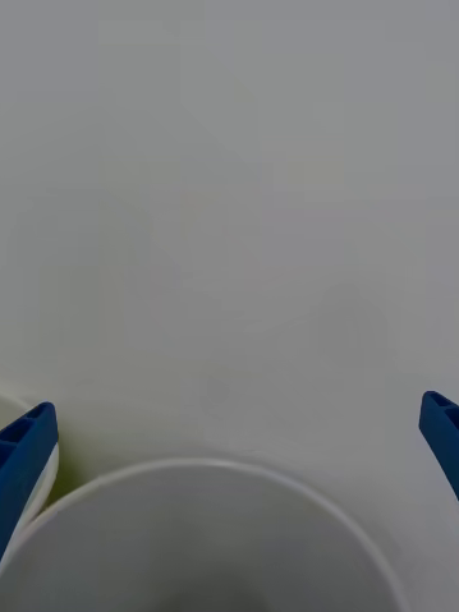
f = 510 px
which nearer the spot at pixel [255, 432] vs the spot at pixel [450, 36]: The spot at pixel [450, 36]
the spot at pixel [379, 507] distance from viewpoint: 0.324 m
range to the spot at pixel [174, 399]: 0.338 m
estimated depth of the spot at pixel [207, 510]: 0.326 m
